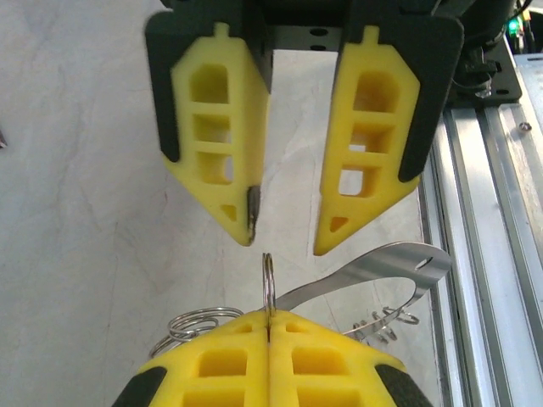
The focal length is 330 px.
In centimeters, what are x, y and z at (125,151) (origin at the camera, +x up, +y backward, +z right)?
(5.9, -36.7, -15.6)

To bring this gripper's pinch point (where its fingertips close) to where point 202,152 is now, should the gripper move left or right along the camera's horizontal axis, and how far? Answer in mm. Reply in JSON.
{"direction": "left", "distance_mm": 19}

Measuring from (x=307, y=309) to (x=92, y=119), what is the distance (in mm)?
338

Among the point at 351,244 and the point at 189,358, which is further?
the point at 351,244

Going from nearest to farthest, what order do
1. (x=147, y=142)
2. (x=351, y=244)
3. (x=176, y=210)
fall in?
(x=351, y=244) → (x=176, y=210) → (x=147, y=142)

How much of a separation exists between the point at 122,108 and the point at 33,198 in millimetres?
142

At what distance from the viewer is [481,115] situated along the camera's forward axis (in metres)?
0.318

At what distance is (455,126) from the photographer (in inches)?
12.45

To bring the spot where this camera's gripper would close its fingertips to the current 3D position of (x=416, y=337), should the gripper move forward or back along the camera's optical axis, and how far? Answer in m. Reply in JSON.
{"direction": "forward", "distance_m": 0.143}

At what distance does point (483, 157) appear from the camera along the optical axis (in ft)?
0.969

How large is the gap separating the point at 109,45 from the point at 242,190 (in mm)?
490

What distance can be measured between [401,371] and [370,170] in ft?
0.169

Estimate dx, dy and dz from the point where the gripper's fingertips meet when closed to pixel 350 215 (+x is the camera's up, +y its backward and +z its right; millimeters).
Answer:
(32, -2, 23)

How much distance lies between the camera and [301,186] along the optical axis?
31.0 cm

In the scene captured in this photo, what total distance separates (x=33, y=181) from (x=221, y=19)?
380 mm

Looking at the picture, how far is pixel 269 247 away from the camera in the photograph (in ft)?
0.940

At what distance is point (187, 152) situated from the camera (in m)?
0.095

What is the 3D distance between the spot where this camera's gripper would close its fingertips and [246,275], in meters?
0.187

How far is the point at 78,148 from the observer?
0.382 metres

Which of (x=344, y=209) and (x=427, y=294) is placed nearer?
(x=344, y=209)

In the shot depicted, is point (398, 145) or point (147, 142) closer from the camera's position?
point (398, 145)

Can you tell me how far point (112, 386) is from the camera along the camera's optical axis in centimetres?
25.1

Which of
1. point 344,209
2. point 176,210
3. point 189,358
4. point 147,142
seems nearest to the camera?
point 189,358

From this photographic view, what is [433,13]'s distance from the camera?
75mm

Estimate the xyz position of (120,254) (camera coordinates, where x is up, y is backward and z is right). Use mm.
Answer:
(-46, -305, -134)

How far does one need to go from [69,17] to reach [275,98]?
0.407 metres

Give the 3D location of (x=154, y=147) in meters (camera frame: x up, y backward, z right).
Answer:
(0.063, -0.363, -0.122)
